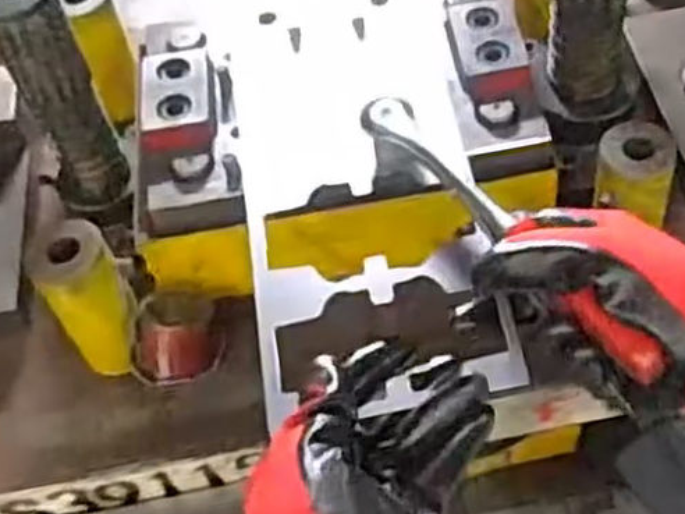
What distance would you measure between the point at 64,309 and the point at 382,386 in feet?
0.59

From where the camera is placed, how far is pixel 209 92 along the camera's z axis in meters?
0.57

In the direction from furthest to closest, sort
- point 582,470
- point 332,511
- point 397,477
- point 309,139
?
1. point 582,470
2. point 309,139
3. point 397,477
4. point 332,511

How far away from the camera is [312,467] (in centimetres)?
40.5

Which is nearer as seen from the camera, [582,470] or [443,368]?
[443,368]

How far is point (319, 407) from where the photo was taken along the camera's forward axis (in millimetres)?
436

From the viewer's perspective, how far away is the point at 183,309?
0.56 meters

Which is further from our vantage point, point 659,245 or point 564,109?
point 564,109

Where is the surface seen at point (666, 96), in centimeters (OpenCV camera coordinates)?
(20.9, -10.3, 62.8)

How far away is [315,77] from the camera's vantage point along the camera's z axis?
1.931 feet

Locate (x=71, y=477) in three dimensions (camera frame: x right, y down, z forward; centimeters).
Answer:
(-14.6, 11.9, 56.5)

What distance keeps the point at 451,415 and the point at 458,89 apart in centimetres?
20.8

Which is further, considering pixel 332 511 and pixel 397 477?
pixel 397 477

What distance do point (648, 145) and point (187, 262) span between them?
0.26 m

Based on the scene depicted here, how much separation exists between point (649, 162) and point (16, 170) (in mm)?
401

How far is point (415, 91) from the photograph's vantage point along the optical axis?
1.872 ft

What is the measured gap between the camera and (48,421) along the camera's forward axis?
22.50 inches

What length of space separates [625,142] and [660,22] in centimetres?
18.8

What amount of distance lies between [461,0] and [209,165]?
0.19 m

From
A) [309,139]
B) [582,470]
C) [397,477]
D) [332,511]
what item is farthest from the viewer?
[582,470]

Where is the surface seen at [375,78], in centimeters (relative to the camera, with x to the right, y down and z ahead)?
(1.9, -10.4, 58.1)

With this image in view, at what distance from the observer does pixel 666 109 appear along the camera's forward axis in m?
0.62

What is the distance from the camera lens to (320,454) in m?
0.41
